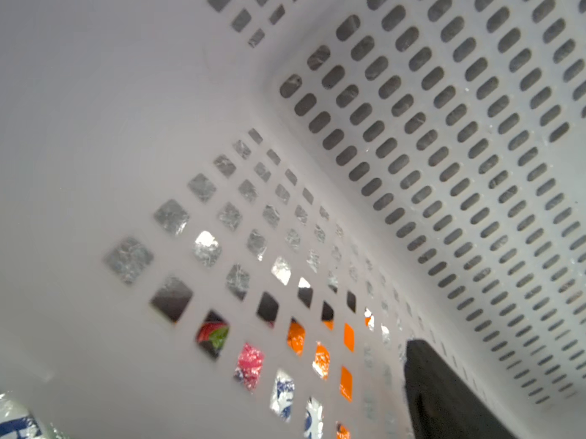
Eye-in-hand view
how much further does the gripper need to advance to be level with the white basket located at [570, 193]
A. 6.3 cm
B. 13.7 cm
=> A
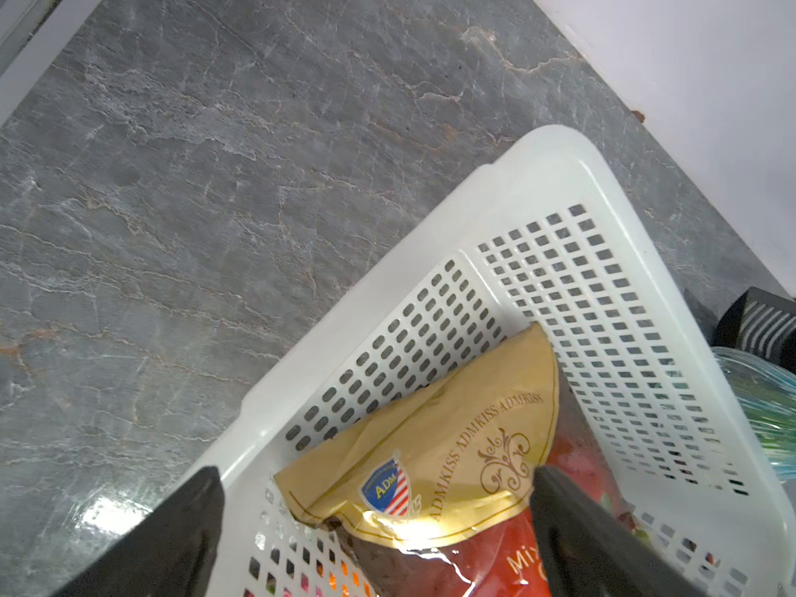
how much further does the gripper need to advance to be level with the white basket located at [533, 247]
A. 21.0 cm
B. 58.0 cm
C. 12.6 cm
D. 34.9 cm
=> C
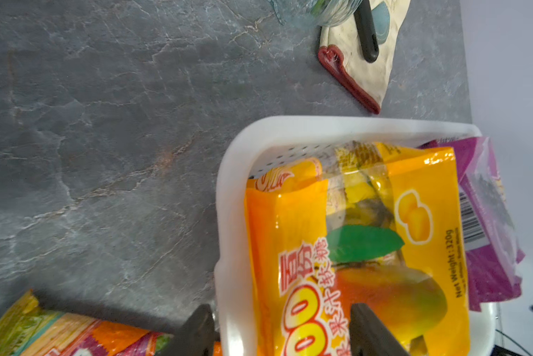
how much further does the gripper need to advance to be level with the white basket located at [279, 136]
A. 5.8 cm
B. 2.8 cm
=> A
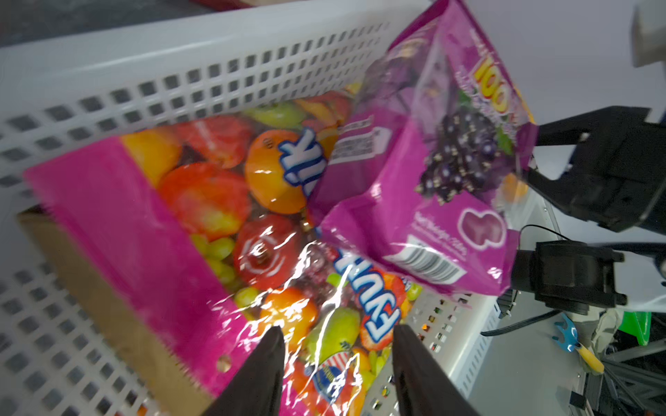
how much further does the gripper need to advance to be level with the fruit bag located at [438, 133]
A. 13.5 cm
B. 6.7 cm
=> B
